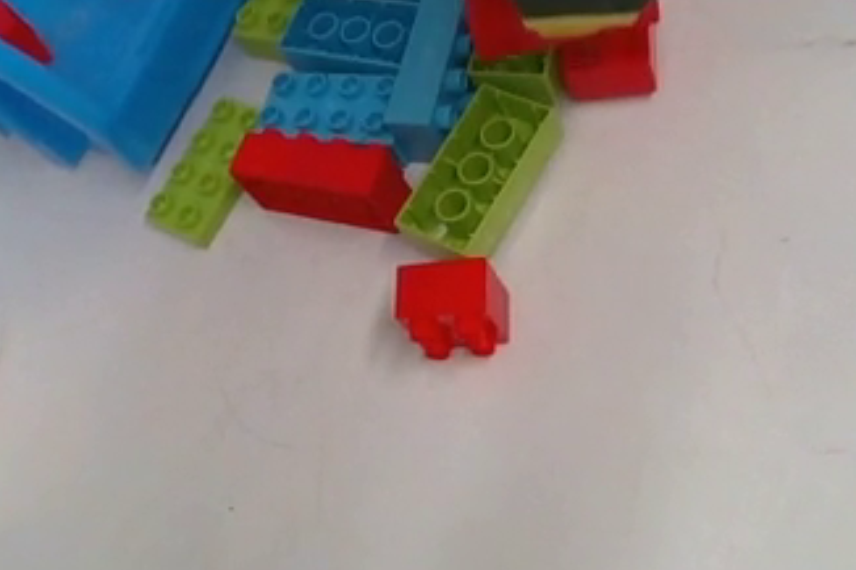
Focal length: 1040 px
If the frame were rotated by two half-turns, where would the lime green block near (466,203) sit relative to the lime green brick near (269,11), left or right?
Right.
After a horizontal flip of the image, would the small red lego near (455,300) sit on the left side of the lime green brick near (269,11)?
Yes.
